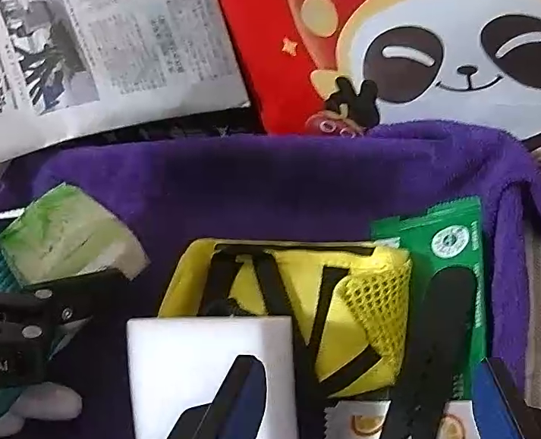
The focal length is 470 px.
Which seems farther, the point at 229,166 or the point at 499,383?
the point at 229,166

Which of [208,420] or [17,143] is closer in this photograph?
[208,420]

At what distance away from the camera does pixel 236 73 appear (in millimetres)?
237

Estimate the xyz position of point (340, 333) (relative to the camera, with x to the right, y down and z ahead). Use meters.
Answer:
(0.024, 0.040, 0.160)

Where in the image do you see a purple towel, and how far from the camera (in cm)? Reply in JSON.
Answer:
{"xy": [283, 163], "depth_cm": 23.6}

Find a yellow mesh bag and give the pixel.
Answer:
(313, 301)

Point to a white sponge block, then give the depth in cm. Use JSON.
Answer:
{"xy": [207, 354], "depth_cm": 13.3}

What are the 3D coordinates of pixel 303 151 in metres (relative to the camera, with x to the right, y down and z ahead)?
(0.016, -0.034, 0.231)

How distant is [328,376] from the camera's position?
6.18 inches

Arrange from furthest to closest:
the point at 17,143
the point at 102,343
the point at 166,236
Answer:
the point at 17,143
the point at 166,236
the point at 102,343

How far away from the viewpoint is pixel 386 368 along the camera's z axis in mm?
158

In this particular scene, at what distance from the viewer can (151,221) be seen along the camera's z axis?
271 mm

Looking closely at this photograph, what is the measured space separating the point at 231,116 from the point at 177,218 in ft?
0.214

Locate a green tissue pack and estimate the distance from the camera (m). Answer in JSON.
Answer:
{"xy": [71, 239], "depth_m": 0.207}

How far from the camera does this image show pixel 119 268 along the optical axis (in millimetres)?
203

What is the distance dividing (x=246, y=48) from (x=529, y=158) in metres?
0.144

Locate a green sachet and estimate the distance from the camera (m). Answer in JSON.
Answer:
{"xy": [435, 239], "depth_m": 0.196}

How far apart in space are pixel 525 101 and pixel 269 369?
0.519 ft

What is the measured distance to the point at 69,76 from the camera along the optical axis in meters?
0.263

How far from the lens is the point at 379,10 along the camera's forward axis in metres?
0.180

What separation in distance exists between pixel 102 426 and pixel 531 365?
0.196 metres

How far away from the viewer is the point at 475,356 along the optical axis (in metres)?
0.150

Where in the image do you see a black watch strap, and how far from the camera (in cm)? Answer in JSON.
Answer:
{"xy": [421, 398], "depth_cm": 14.7}
